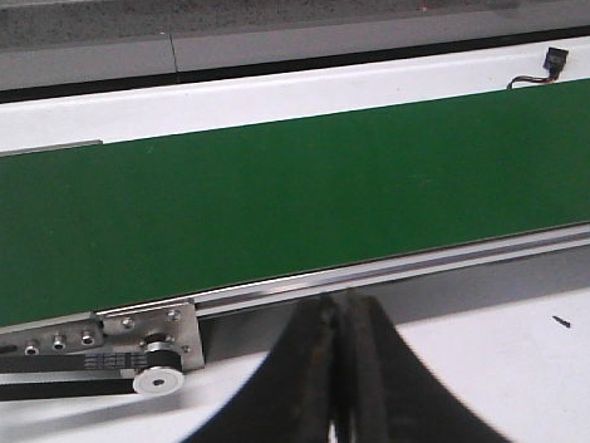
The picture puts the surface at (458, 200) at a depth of 399 mm.
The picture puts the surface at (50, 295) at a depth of 358 mm.
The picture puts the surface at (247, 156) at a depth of 438 mm.
